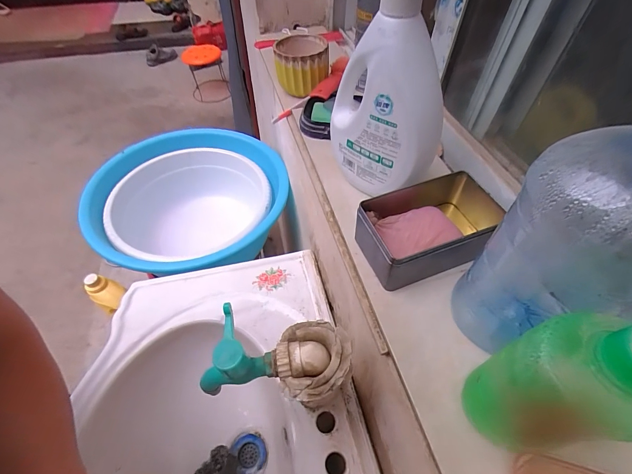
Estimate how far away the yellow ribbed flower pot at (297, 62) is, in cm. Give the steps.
Opposite edges: (301, 34), (301, 98)
Physical size ≈ 11.6 cm
Apparent size = 98 - 34 = 64 px
Focal length ≈ 320 px
Depth = focal length · physical size / apparent size = 320 · 11.6 / 64 = 58.0 cm
